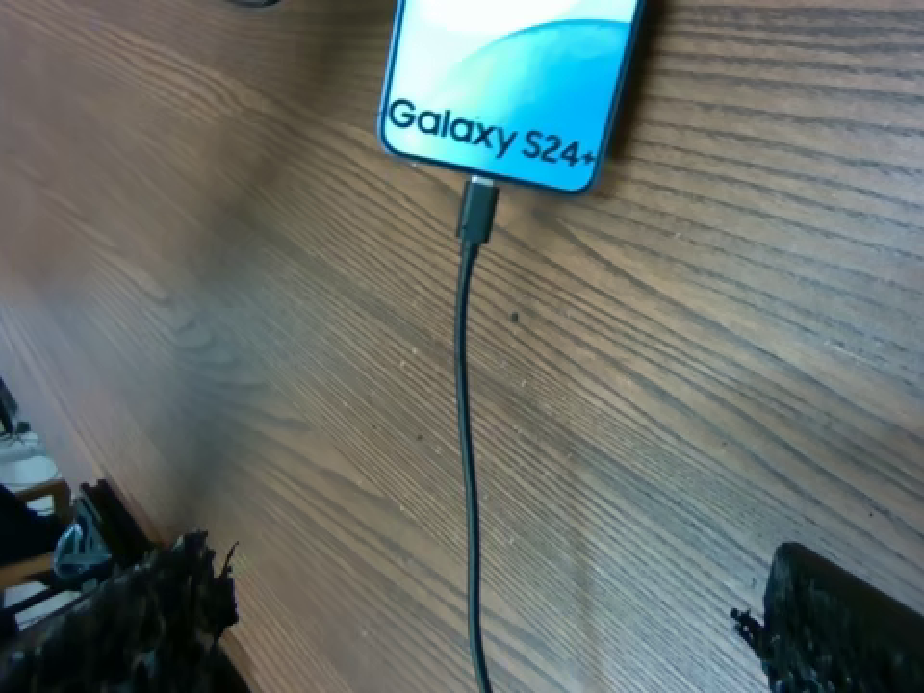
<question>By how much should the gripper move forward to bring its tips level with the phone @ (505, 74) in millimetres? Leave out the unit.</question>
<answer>168</answer>
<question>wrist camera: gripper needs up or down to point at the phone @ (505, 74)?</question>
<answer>up</answer>
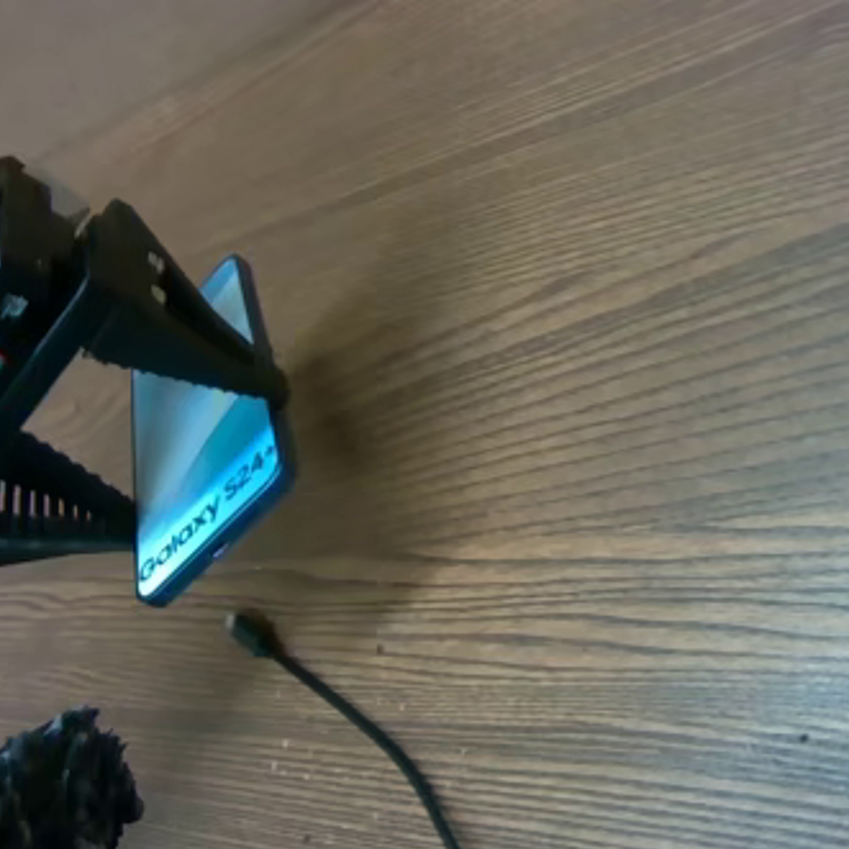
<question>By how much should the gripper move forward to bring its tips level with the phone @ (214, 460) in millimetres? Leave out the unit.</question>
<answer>187</answer>
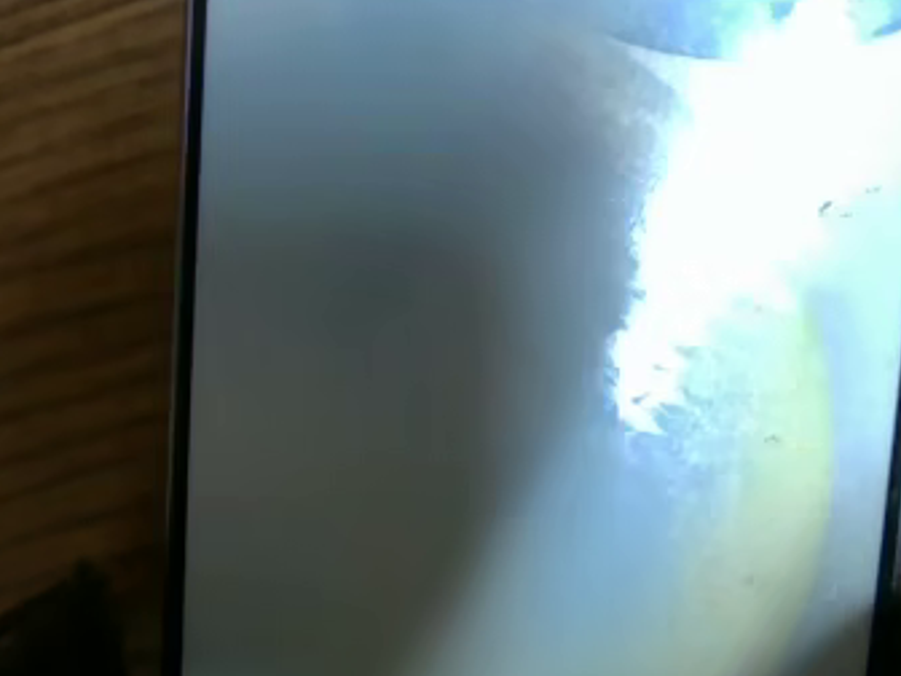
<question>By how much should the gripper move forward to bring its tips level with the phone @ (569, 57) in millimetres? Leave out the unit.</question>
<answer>15</answer>
